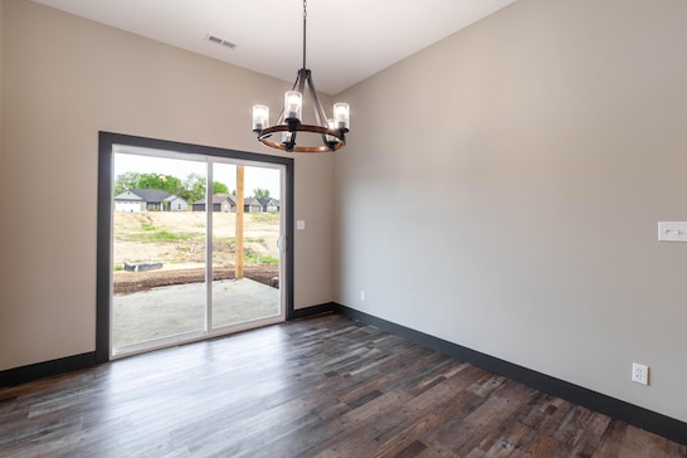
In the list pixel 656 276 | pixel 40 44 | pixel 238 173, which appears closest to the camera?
pixel 656 276

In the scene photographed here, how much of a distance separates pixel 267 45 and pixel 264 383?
3358mm

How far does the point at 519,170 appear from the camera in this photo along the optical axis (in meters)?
2.67

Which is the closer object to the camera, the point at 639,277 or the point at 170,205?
the point at 639,277

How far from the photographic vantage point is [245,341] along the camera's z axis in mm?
3704

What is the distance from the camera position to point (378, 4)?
2.74 meters

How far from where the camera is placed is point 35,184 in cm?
286

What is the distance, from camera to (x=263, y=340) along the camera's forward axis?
12.2ft

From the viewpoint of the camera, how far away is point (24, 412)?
245 cm

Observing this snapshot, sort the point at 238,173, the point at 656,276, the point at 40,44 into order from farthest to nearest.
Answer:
the point at 238,173 > the point at 40,44 > the point at 656,276

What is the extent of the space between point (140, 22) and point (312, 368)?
368 cm

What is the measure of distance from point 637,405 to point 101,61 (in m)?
5.22

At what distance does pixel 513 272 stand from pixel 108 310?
378 centimetres

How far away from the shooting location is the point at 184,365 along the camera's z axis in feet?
10.4

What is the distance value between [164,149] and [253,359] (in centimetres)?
237

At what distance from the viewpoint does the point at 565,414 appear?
2.27 metres

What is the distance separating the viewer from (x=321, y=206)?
468 centimetres

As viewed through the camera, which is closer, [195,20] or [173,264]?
[195,20]

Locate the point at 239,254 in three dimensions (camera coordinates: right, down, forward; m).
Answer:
(-1.29, 0.31, 4.08)

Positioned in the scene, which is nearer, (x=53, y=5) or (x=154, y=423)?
(x=154, y=423)

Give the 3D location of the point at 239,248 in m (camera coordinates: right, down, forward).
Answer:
(-1.29, 0.23, 4.08)

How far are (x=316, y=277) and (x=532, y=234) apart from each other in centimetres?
291

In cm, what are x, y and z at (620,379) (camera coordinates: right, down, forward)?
(193, 104, 217)
